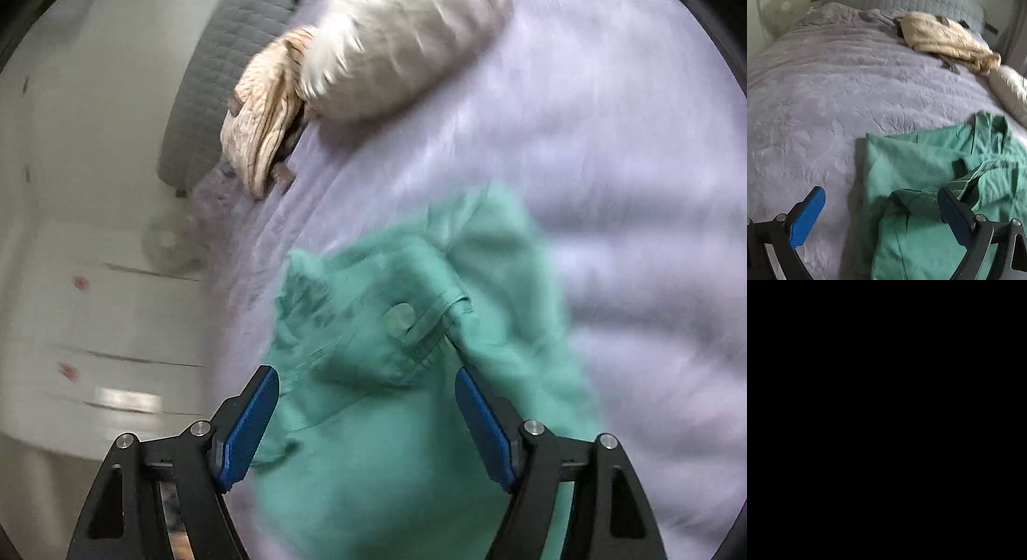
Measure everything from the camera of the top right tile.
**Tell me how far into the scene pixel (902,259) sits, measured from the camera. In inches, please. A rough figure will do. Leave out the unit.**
5

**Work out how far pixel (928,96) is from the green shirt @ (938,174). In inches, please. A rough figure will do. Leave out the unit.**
8

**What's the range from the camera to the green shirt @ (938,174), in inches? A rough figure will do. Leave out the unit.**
8

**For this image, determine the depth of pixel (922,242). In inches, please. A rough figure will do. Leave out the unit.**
6

